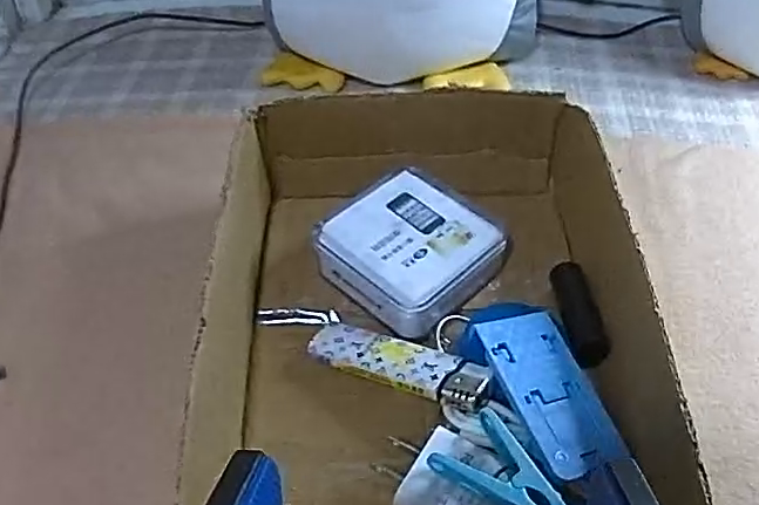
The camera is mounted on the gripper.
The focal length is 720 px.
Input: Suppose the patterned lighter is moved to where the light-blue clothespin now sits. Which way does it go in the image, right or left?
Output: right
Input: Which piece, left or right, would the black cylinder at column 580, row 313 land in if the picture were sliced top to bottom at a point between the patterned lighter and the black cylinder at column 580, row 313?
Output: right
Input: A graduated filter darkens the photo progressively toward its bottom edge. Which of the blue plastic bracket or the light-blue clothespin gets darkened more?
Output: the light-blue clothespin
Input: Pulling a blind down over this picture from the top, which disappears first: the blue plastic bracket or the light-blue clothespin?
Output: the blue plastic bracket
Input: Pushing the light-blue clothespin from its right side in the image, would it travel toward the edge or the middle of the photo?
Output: the middle
